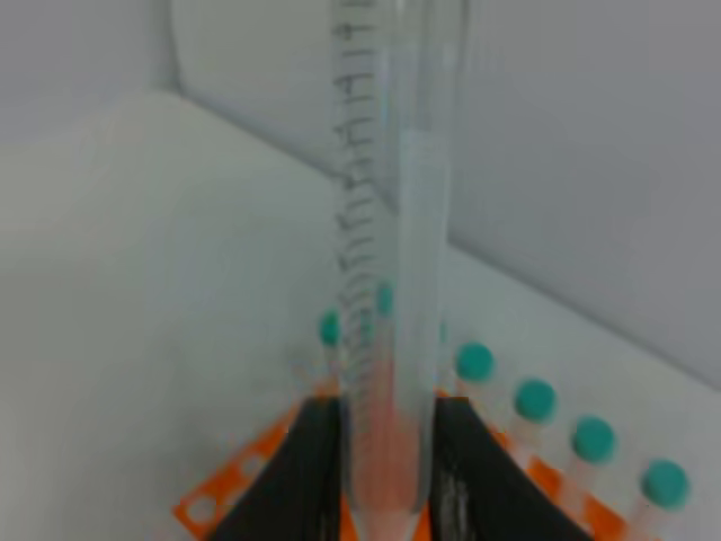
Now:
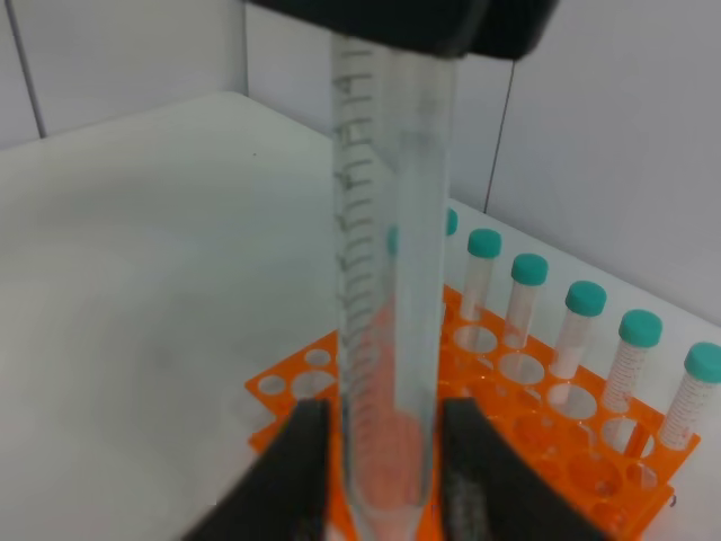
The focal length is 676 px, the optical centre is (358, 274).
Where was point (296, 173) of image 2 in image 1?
[237, 195]
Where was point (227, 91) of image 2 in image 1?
[161, 93]
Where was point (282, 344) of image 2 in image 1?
[219, 419]
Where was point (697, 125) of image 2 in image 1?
[654, 164]
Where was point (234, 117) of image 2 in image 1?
[170, 127]
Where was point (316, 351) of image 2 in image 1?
[247, 453]
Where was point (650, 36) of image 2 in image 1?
[601, 69]
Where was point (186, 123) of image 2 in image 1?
[116, 138]
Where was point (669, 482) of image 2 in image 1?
on the gripper
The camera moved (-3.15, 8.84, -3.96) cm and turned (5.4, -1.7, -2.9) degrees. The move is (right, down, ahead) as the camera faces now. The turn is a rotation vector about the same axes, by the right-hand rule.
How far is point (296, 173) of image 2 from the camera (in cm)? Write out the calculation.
Same point in image 1: (237, 195)
Lens distortion: small
Corrected for the turn = (237, 195) rotated by (-5.4, 1.7, 2.9) degrees = (261, 254)
Parallax in y = 254 - 173 = 81 px
Pixels from centre = 254 - 274 = -20 px
Depth = (focal length · move down - pixels from centre · move ahead) / parallax = (676 · 8.84 - (-20) · (-3.96)) / 81 = (5975.84 - 79.2) / 81 = 5896.64 / 81 = 72.8 cm
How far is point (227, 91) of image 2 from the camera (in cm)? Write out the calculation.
Same point in image 1: (161, 93)
Lens distortion: small
Corrected for the turn = (161, 93) rotated by (-5.4, 1.7, 2.9) degrees = (194, 152)
Parallax in y = 152 - 91 = 61 px
Pixels from centre = 152 - 274 = -122 px
Depth = (focal length · move down - pixels from centre · move ahead) / parallax = (676 · 8.84 - (-122) · (-3.96)) / 61 = (5975.84 - 483.12) / 61 = 5492.72 / 61 = 90.0 cm
